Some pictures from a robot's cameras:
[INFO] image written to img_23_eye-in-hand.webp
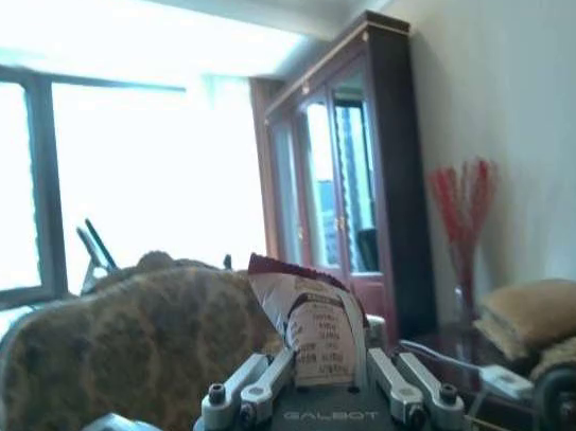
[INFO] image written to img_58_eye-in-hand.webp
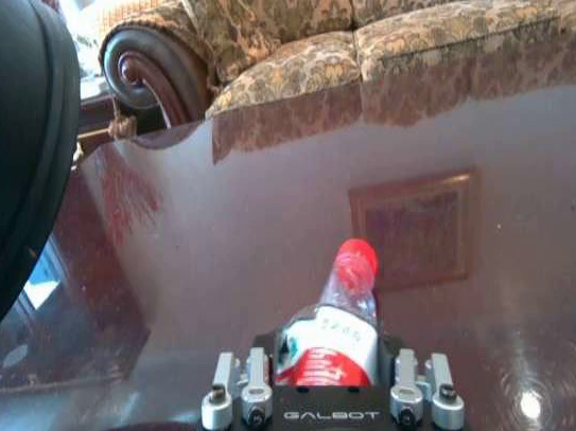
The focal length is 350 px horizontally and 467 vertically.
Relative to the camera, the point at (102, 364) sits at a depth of 0.3 m.
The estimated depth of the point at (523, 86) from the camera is 0.5 m.
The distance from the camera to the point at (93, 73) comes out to 1.6 m.
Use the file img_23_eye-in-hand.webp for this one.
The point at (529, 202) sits 1.8 m from the camera.
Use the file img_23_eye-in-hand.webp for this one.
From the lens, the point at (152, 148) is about 3.3 m away.
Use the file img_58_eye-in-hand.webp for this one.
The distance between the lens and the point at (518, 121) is 0.5 m.
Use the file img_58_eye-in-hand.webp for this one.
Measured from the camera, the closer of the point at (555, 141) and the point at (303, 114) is the point at (555, 141).
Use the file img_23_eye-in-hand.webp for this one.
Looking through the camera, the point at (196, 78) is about 3.4 m away.
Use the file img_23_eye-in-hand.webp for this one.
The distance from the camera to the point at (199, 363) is 1.3 m.
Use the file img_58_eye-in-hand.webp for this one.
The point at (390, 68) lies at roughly 1.0 m from the camera.
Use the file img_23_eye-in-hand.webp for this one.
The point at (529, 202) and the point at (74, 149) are 3.4 m apart.
